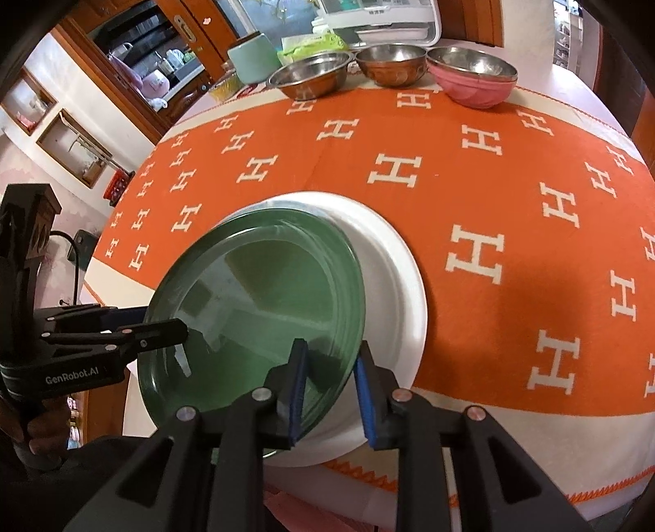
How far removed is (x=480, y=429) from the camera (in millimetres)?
56

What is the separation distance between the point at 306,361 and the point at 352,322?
30mm

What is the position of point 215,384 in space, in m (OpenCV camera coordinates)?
(-0.073, 0.067, 0.140)

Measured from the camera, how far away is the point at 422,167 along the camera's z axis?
0.211 metres

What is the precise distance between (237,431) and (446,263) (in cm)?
17.1

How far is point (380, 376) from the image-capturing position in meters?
0.091

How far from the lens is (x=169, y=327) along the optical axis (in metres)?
0.145

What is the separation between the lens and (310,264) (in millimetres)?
158

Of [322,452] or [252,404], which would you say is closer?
[252,404]

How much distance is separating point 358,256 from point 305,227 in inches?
1.83

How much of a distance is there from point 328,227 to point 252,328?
81 millimetres

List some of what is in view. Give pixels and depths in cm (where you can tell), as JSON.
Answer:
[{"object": "mint canister", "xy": [254, 61]}, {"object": "larger white plate", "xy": [392, 278], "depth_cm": 16.6}, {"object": "green plate", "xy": [254, 286], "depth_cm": 17.0}]

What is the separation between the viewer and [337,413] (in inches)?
5.83

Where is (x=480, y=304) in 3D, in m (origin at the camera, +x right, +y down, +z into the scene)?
(0.108, 0.016, 0.154)

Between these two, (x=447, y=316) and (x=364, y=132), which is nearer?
(x=447, y=316)

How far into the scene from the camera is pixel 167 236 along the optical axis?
0.299m

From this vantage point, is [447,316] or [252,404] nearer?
[252,404]

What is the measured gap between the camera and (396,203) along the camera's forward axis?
205 millimetres
